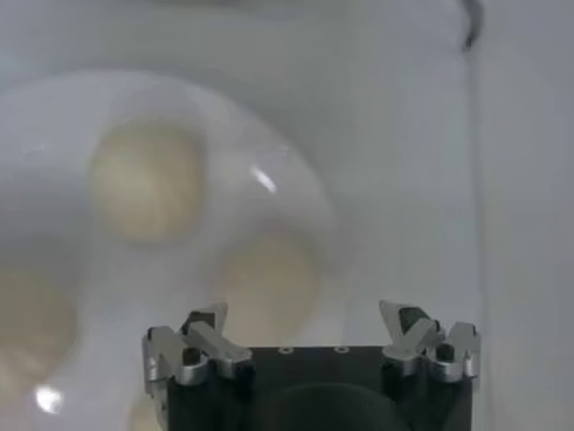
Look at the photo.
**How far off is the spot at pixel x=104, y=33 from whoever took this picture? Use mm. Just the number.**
307

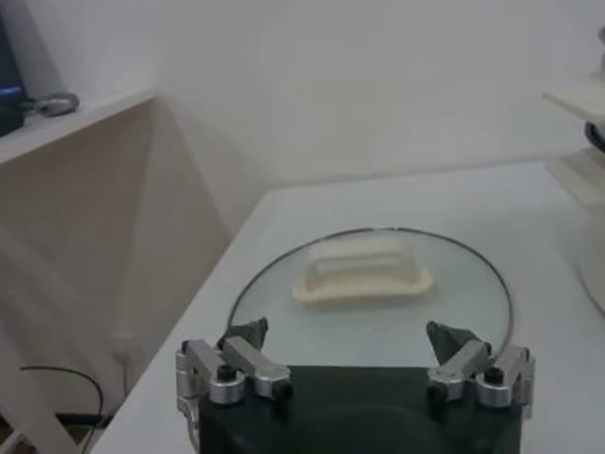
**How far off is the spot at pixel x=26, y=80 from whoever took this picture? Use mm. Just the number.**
775

